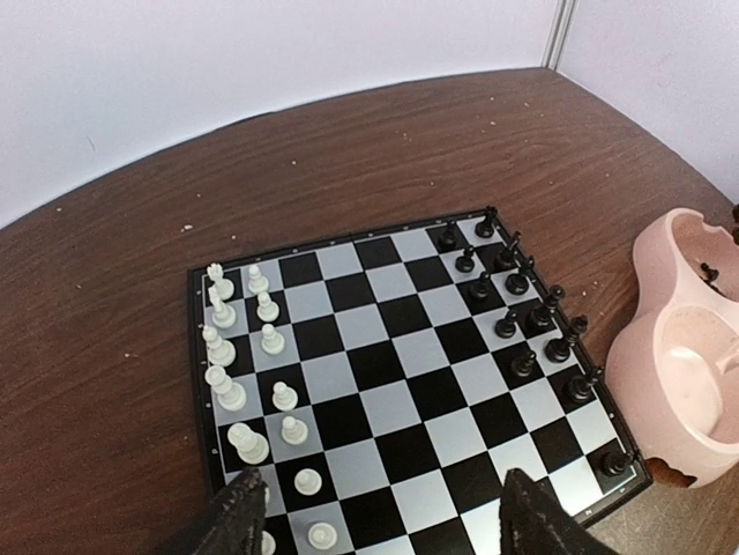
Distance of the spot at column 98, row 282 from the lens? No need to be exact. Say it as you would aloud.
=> twelve inches
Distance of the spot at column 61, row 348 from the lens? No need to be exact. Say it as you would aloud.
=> ten inches
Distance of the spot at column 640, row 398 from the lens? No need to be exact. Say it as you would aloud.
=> nine inches
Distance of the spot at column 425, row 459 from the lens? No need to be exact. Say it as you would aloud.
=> nine inches
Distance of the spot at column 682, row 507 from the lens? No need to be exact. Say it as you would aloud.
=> eight inches
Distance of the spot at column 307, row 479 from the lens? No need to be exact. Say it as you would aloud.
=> eight inches
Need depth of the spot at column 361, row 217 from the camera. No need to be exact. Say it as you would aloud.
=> fourteen inches
